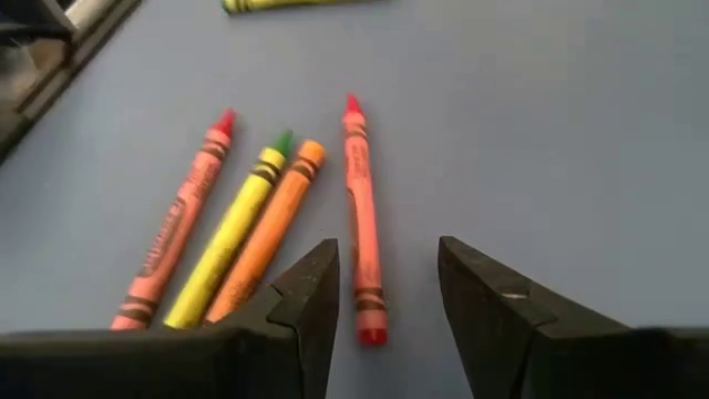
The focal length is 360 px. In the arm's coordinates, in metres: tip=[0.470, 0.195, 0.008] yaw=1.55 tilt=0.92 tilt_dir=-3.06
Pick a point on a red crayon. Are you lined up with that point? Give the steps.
Red crayon: pixel (360, 222)
Spot straight below the gripper: (390, 265)
Offset right in the picture ≈ -0.008 m
Offset up in the picture ≈ 0.011 m
Picture right, in the arm's axes = (cos(yaw), sin(yaw)) = (cos(1.55), sin(1.55)) = (0.021, 1.000)
Picture up, in the arm's axes = (-sin(yaw), cos(yaw)) = (-1.000, 0.021)
Move = offset right · picture right + offset up · picture up = -0.008 · (0.021, 1.000) + 0.011 · (-1.000, 0.021) = (-0.011, -0.008) m
New position = tip + move = (0.470, 0.195) + (-0.011, -0.008) = (0.459, 0.187) m
Length of the move = √((-0.011)² + (-0.008)²) = 0.014 m
Lined up (within 0.02 m)? 0.014 < 0.02, so yes
